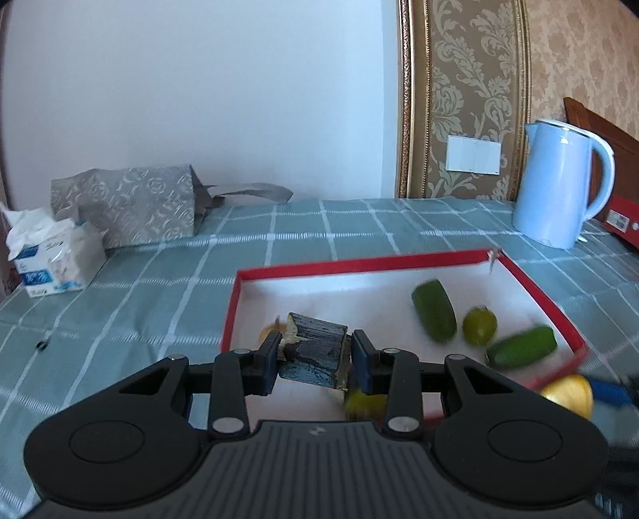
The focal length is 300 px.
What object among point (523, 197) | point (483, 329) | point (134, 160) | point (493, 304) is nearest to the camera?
point (483, 329)

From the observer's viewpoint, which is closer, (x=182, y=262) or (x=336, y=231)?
(x=182, y=262)

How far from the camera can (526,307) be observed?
27.2cm

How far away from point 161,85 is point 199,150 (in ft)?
0.685

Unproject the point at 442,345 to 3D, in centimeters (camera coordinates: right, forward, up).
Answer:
(11.5, 24.9, -7.2)

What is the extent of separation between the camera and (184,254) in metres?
0.409

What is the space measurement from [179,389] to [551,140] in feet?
1.989

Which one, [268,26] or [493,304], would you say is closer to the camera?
[493,304]

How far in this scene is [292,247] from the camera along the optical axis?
1.381 ft

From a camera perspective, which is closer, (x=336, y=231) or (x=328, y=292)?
(x=328, y=292)

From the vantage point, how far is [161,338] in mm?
260

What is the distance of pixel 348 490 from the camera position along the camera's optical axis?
0.136 ft

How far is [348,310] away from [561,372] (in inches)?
8.40

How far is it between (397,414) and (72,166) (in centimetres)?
96.7

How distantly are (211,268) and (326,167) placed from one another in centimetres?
45.6

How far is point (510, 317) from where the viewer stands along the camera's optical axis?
0.272 metres

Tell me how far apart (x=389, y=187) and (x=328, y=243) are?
1.175ft

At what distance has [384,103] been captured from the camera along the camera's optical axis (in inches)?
25.70

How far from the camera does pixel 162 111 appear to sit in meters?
0.602

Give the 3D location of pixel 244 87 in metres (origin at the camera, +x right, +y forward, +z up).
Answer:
(-0.171, 0.605, 0.423)

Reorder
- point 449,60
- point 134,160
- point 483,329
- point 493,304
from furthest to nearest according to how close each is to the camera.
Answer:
point 134,160
point 449,60
point 493,304
point 483,329

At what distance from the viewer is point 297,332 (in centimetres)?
13.5

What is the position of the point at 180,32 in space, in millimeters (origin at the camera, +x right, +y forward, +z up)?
(-333, 506, 571)
